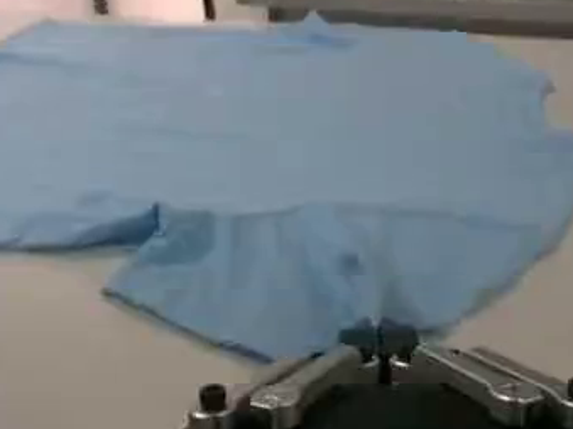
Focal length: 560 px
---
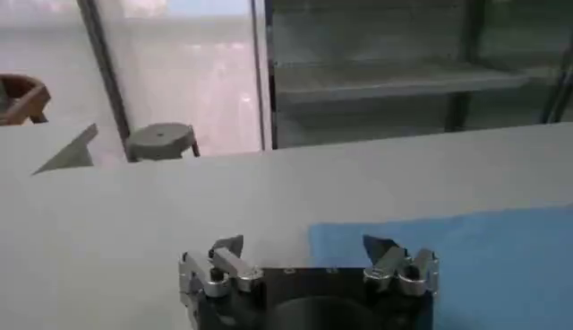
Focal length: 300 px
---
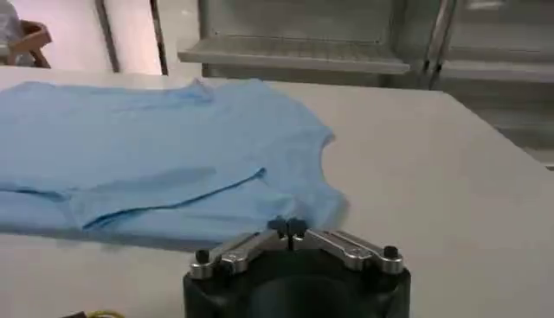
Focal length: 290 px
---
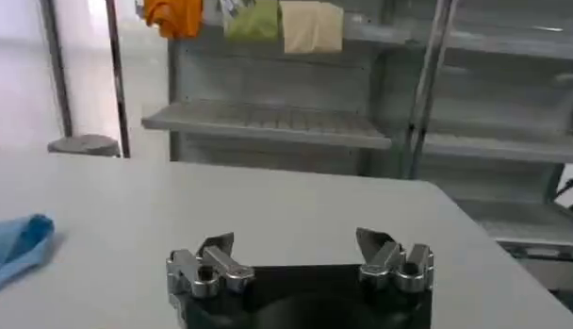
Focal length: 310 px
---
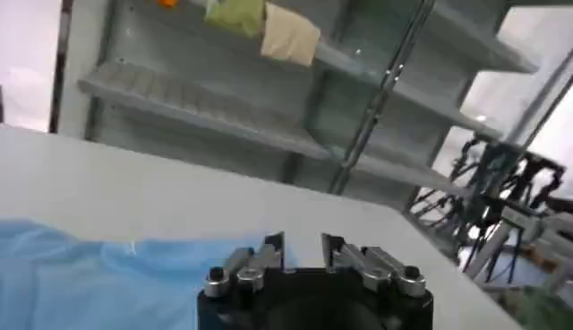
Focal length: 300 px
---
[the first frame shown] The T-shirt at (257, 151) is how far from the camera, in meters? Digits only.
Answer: 0.400
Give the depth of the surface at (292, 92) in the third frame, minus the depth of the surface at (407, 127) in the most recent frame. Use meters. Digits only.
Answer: -1.210
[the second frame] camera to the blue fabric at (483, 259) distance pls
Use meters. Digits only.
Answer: 0.235
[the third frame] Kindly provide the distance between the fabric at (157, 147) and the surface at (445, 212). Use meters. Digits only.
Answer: 0.337
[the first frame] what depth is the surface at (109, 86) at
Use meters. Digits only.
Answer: 0.521
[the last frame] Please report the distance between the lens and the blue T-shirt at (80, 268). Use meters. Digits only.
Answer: 0.262
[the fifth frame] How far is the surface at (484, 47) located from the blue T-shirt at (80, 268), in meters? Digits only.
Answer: 1.734
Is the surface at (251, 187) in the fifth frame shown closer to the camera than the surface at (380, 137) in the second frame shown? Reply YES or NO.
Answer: YES.
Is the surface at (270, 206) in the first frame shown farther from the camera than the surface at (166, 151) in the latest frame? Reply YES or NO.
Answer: NO.
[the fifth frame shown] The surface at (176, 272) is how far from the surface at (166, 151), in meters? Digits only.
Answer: 1.164
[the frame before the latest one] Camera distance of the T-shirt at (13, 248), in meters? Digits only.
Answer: 0.329
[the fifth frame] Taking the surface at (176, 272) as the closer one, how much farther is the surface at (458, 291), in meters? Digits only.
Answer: 0.188
